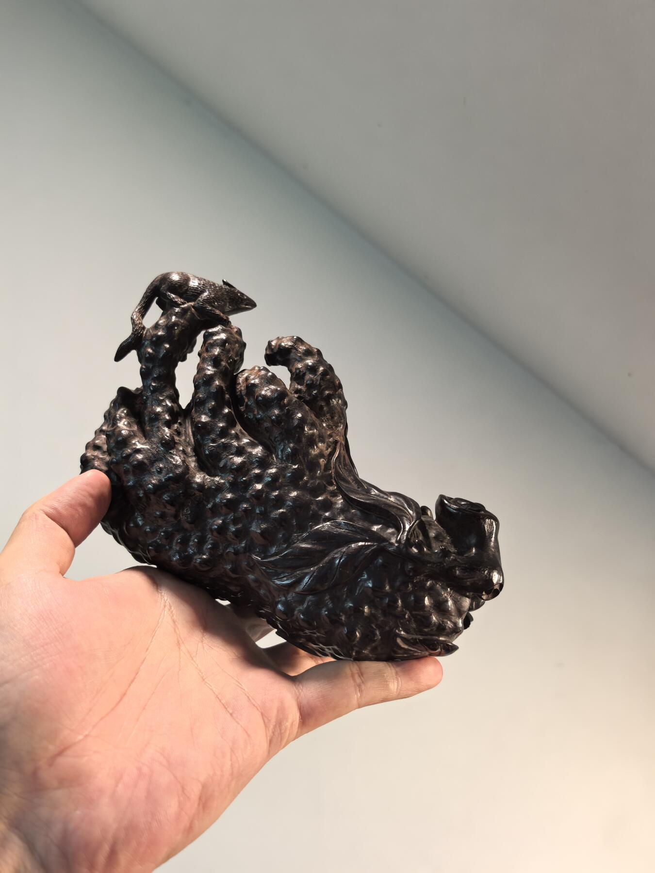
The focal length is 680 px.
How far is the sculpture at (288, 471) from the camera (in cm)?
28.0
